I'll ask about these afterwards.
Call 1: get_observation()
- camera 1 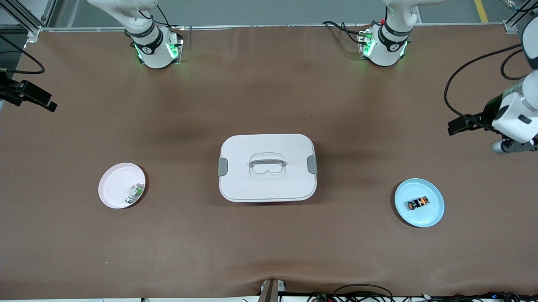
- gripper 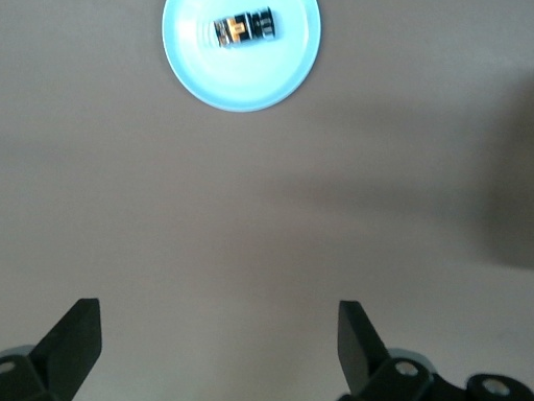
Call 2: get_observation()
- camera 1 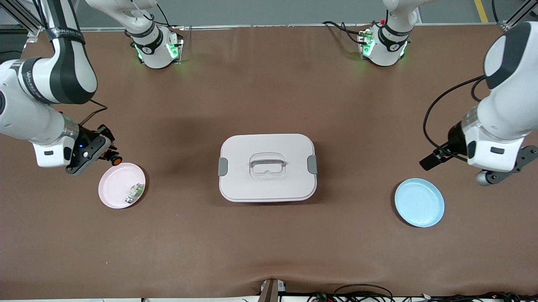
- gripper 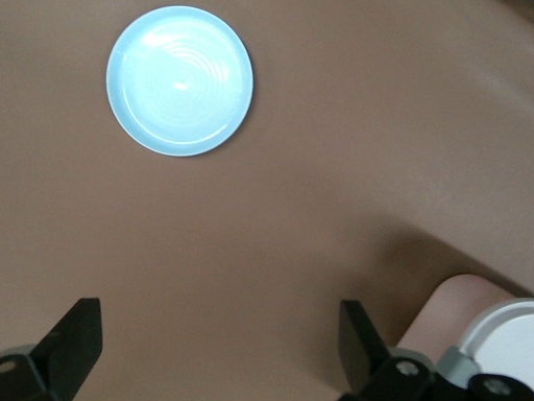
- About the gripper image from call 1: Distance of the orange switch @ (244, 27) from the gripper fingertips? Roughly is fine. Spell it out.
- Thirty-seven centimetres
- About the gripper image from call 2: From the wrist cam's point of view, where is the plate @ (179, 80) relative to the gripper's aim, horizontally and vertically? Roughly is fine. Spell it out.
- Left: seven centimetres, up: fourteen centimetres
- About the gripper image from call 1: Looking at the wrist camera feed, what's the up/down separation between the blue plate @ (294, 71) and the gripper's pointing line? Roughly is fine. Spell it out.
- Up: fifteen centimetres
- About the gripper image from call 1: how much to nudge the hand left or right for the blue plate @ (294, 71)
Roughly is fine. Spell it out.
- Right: seven centimetres
